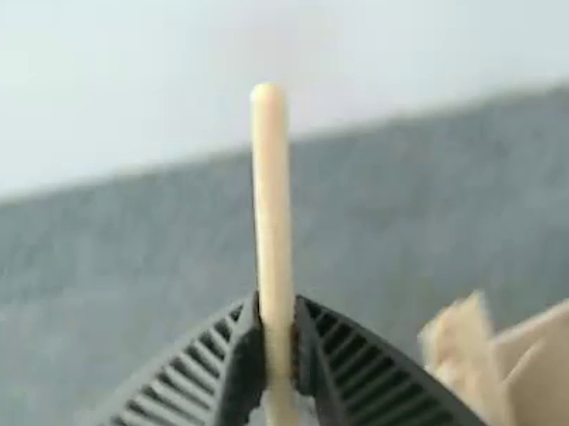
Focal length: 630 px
**Question:** Find the depth of pixel <296, 23>. Report lengths in millimeters. No need to be exact. Answer in a sentence.
**Answer:** I'd say 404 mm.

**Question:** camera to pixel <358, 30> distance pls
Report lengths in millimeters. No need to be exact. Tell me briefly.
**Answer:** Maybe 420 mm.

**Question:** How far into the scene is pixel <110, 310>, counting from the camera (millimeters)? No need to be exact. Answer in a sentence.
**Answer:** It's roughly 412 mm from the lens.

**Question:** How far are pixel <296, 23> and pixel <110, 310> from each other (millimeters)? No need to be exact. Answer in a sentence.
**Answer:** It's about 218 mm.

**Question:** Please tell me the depth of pixel <413, 214> as seen from the camera. Report lengths in millimeters. No need to be exact. Answer in a sentence.
**Answer:** It's about 449 mm away.

**Question:** Give me the direct distance from pixel <21, 35> to pixel <204, 305>. Report lengths in millimeters. No need to be exact. Tell me briefly.
**Answer:** ~192 mm

**Question:** From where this photo was taken, how far away is pixel <21, 35> (millimeters)? No need to be exact. Answer in a sentence.
**Answer:** It's 369 mm away.

